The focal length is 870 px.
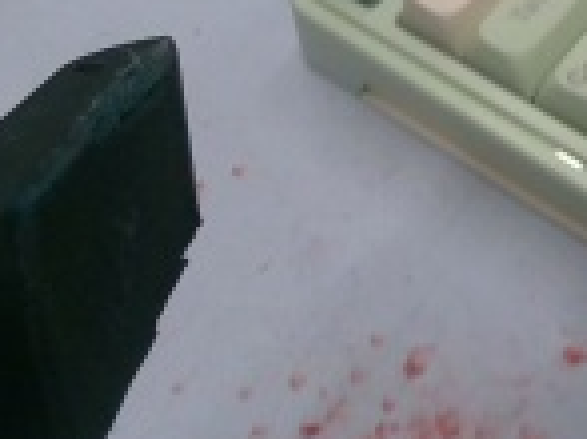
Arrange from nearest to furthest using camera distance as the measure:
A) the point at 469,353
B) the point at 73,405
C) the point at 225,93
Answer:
the point at 73,405 < the point at 469,353 < the point at 225,93

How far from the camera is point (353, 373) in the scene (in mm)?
180

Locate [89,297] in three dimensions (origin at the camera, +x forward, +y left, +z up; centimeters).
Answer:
(8.5, 1.8, -0.7)

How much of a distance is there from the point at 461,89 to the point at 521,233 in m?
0.033

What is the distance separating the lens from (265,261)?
206mm

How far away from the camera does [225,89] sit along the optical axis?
242 mm

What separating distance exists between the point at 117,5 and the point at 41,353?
0.226m

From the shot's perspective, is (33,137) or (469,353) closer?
(33,137)

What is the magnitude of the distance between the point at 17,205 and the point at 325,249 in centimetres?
12.7

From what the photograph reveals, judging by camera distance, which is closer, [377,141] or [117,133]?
[117,133]

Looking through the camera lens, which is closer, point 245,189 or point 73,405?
point 73,405

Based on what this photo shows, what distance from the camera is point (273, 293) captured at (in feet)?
0.656

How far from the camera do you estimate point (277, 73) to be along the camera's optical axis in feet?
0.772

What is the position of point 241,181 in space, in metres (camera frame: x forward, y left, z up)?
(0.222, 0.012, 0.010)

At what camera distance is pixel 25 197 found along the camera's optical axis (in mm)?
77

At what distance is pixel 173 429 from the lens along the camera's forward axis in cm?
19.5

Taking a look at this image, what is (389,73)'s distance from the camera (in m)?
0.185

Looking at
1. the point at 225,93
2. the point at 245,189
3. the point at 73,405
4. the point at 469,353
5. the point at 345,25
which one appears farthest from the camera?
the point at 225,93

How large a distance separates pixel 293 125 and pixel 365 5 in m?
0.044

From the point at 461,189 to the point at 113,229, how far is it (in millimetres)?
112

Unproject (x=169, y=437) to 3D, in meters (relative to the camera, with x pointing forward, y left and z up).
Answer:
(0.194, 0.025, -0.045)

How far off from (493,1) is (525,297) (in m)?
0.060

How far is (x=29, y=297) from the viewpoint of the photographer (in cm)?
7.8
